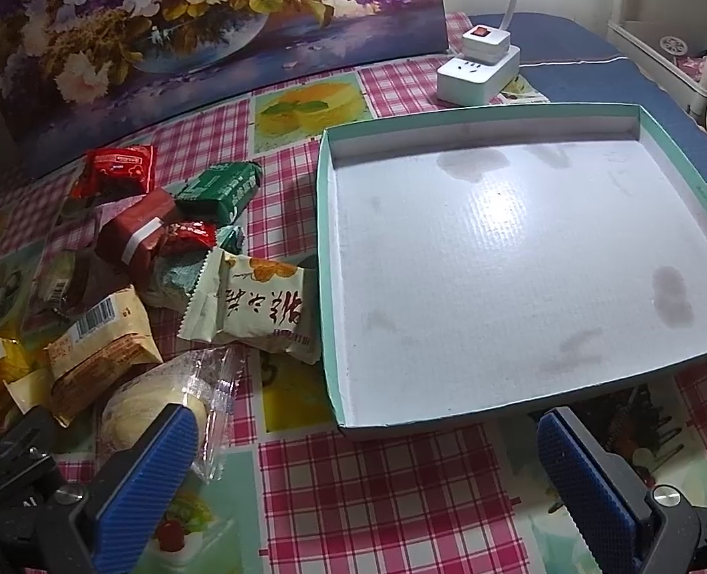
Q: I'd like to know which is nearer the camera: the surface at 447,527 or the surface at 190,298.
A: the surface at 447,527
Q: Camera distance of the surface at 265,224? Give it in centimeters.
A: 30.0 cm
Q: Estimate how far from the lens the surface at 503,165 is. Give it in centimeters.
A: 29.1 cm
